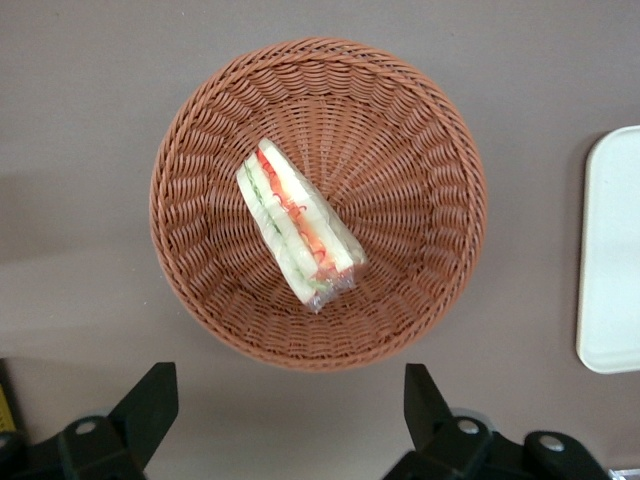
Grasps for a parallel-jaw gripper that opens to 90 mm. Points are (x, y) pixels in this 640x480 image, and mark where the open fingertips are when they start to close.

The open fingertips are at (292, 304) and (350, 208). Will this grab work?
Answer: Yes

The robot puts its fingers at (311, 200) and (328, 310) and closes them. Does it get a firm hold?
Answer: No

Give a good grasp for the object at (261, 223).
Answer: [[270, 276], [354, 219]]

